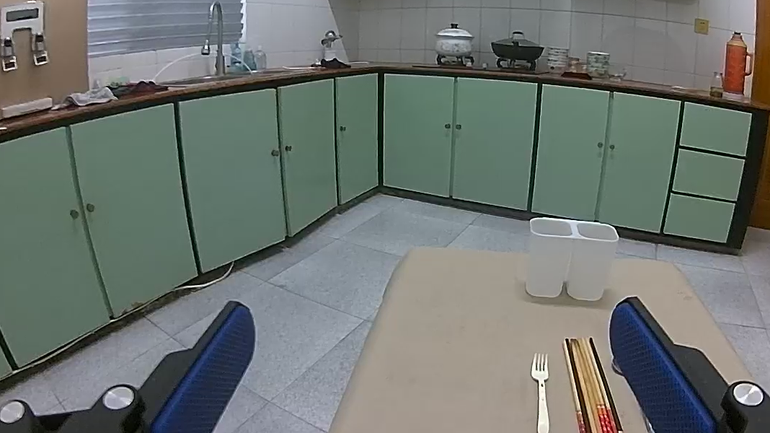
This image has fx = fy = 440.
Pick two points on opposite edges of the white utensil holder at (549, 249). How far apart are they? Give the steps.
Real size ≈ 13.8 cm
Edge pixels: (547, 296), (552, 218)
Apparent size = √((552 - 547)² + (296 - 218)²) = 78 px
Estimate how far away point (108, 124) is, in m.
1.132
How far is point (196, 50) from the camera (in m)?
1.925
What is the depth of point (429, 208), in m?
2.527
